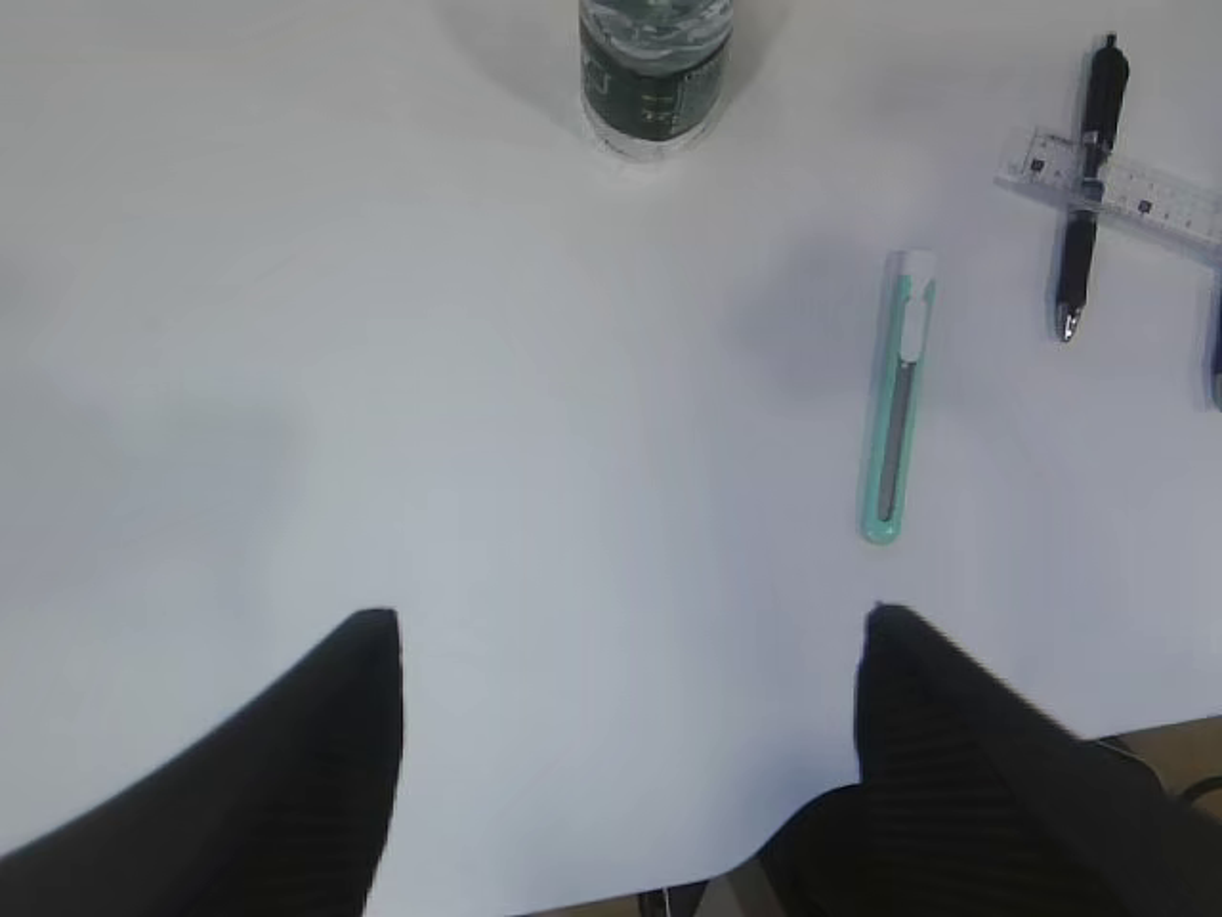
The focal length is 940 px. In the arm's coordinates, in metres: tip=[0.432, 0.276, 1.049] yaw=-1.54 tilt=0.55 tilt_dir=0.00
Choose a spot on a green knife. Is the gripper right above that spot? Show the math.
Green knife: at (898, 421)
Where the gripper would land: (603, 621)
Gap right in the image ≈ 0.124 m
Gap up in the image ≈ 0.085 m
Image right, in the arm's axes = (cos(yaw), sin(yaw)) = (cos(-1.54), sin(-1.54)) = (0.031, -1.000)
Image up, in the arm's axes = (-sin(yaw), cos(yaw)) = (1.000, 0.031)
Move = gap right × image right + gap up × image up = 0.124 × (0.031, -1.000) + 0.085 × (1.000, 0.031) = (0.089, -0.121) m
Goal = tip + move = (0.432, 0.276) + (0.089, -0.121) = (0.521, 0.155) m
Distance to move = √(0.089² + (-0.121)²) = 0.150 m
Lined up (within 0.02 m)? 0.150 ≥ 0.02, so no
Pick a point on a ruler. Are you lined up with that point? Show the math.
Ruler: at (1127, 186)
Where the gripper would land: (603, 621)
Gap right in the image ≈ 0.232 m
Gap up in the image ≈ 0.196 m
Image right, in the arm's axes = (cos(yaw), sin(yaw)) = (cos(-1.54), sin(-1.54)) = (0.031, -1.000)
Image up, in the arm's axes = (-sin(yaw), cos(yaw)) = (1.000, 0.031)
Move = gap right × image right + gap up × image up = 0.232 × (0.031, -1.000) + 0.196 × (1.000, 0.031) = (0.203, -0.226) m
Goal = tip + move = (0.432, 0.276) + (0.203, -0.226) = (0.635, 0.050) m
Distance to move = √(0.203² + (-0.226)²) = 0.304 m
Lined up (within 0.02 m)? 0.304 ≥ 0.02, so no
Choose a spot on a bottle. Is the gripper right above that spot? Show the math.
Bottle: at (655, 67)
Where the gripper would land: (603, 621)
Gap right in the image ≈ 0.015 m
Gap up in the image ≈ 0.202 m
Image right, in the arm's axes = (cos(yaw), sin(yaw)) = (cos(-1.54), sin(-1.54)) = (0.031, -1.000)
Image up, in the arm's axes = (-sin(yaw), cos(yaw)) = (1.000, 0.031)
Move = gap right × image right + gap up × image up = 0.015 × (0.031, -1.000) + 0.202 × (1.000, 0.031) = (0.202, -0.009) m
Goal = tip + move = (0.432, 0.276) + (0.202, -0.009) = (0.634, 0.267) m
Distance to move = √(0.202² + (-0.009)²) = 0.202 m
Lined up (within 0.02 m)? 0.202 ≥ 0.02, so no
